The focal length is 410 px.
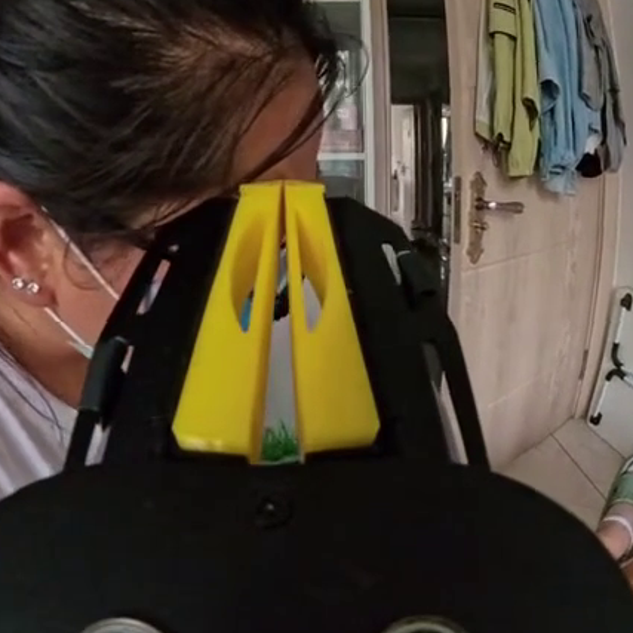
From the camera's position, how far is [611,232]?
168.7 centimetres

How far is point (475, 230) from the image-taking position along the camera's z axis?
1.253 metres

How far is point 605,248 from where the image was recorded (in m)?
1.718

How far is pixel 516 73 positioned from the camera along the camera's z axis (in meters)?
0.977

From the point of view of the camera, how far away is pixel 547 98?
103.0cm

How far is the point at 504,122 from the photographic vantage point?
101.4cm
